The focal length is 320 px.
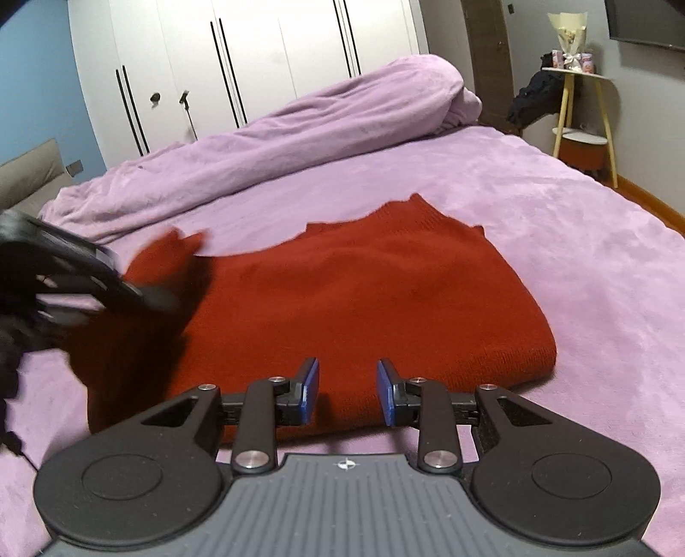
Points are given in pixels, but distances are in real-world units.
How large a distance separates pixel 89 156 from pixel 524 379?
8.940 ft

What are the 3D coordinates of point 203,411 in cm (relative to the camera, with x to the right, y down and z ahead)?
(-3.7, 3.1, 7.2)

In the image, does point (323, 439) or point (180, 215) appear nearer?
point (323, 439)

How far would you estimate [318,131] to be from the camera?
25.49 inches

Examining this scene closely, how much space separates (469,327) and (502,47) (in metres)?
3.246

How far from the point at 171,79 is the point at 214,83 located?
0.333 meters

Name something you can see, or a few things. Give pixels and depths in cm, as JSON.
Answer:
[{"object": "purple bed", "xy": [556, 223], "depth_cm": 29.0}]

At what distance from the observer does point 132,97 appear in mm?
1572

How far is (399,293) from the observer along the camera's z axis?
0.222 metres

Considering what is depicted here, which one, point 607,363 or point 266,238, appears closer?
point 607,363

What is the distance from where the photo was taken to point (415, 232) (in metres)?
0.292

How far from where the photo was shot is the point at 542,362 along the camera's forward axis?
153 millimetres

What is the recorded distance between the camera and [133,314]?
0.179 metres

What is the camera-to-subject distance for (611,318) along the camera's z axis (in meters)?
0.174

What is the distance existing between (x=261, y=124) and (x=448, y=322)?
862 mm

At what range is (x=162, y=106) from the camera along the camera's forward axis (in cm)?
165.6

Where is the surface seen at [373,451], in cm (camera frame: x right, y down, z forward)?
(1.4, 8.2, 15.0)

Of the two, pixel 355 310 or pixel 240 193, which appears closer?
pixel 355 310
